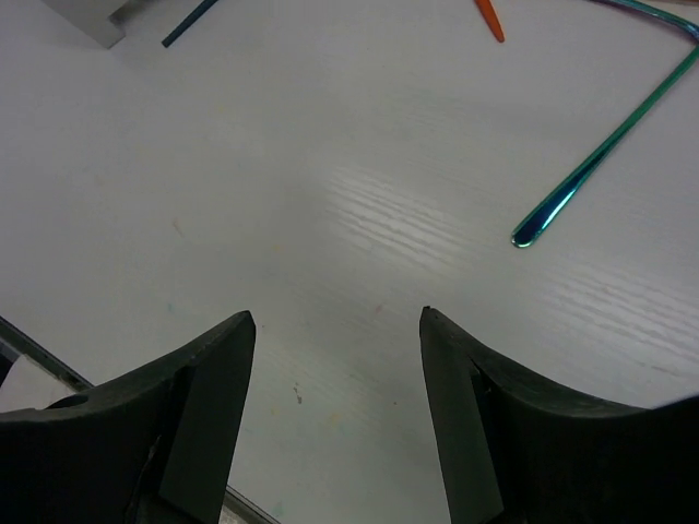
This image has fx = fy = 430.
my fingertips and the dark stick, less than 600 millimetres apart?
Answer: yep
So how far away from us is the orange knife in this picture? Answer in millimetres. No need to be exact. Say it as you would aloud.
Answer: two hundred forty-six millimetres
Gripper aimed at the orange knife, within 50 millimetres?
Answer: nope
